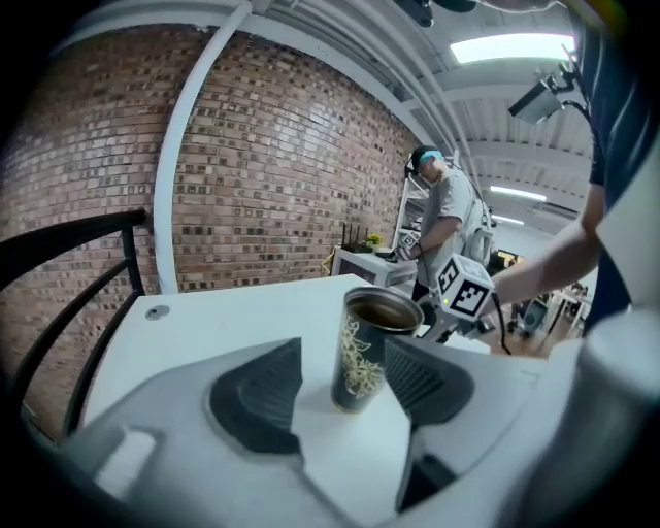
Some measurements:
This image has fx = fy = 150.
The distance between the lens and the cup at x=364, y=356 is 12 cm.
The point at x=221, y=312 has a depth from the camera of 30 cm.
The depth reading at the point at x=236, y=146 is 69 cm.
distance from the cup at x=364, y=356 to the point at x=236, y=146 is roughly 112 cm
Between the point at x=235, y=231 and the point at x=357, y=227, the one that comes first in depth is the point at x=235, y=231.
